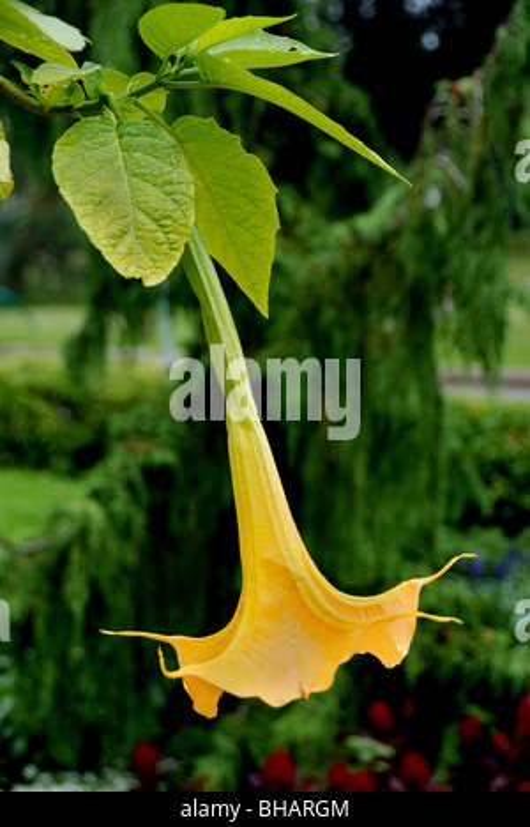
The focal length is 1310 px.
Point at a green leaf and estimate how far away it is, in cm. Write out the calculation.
Pixel: (285, 101)
Edge pixels: (198, 57), (403, 179)
Size in the image = √((403 − 198)² + (179 − 57)²) = 239 px
Physical size ≈ 12.5 cm
Distance from the camera = focal length × physical size ÷ size in the image = 1310 × 12.5 ÷ 239 = 68.5 cm
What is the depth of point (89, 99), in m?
0.728
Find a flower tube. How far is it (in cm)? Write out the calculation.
Pixel: (281, 582)
Edge pixels: (196, 239), (306, 695)
Size in the image = √((306 − 196)² + (695 − 239)²) = 469 px
Physical size ≈ 25.0 cm
Distance from the camera = focal length × physical size ÷ size in the image = 1310 × 25.0 ÷ 469 = 69.8 cm
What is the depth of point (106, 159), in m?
0.672
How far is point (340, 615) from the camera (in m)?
0.696
